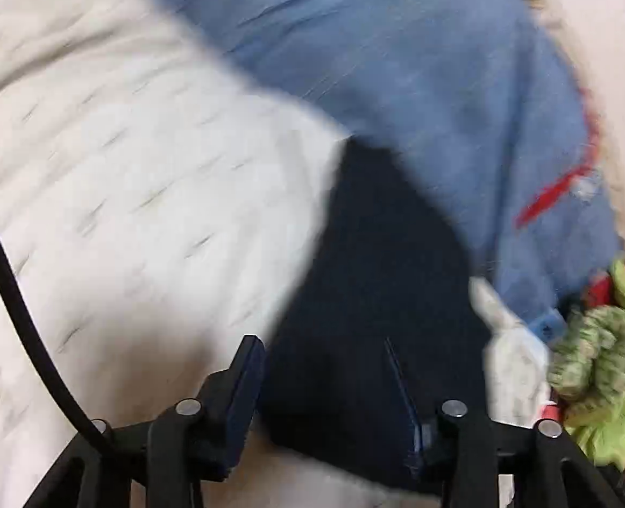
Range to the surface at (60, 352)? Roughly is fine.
132 mm

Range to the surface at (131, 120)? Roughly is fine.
228 mm

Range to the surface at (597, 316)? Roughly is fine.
543 mm

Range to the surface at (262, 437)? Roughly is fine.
194 mm

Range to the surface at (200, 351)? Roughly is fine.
190 mm

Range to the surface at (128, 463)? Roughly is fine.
61 mm

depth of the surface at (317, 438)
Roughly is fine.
206 mm

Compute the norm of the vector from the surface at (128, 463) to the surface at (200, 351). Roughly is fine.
132 mm

